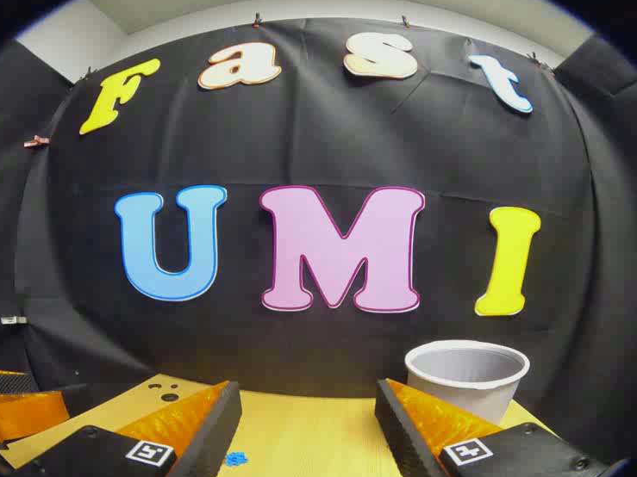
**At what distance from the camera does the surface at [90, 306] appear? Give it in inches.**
I'd say 22.3 inches.

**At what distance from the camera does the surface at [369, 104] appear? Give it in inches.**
I'd say 24.6 inches.

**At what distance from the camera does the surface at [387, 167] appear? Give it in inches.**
I'd say 23.9 inches.

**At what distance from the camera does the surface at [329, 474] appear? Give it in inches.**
I'd say 12.7 inches.

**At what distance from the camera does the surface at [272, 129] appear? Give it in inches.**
I'd say 24.5 inches.

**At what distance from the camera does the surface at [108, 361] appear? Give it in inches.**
I'd say 22.5 inches.

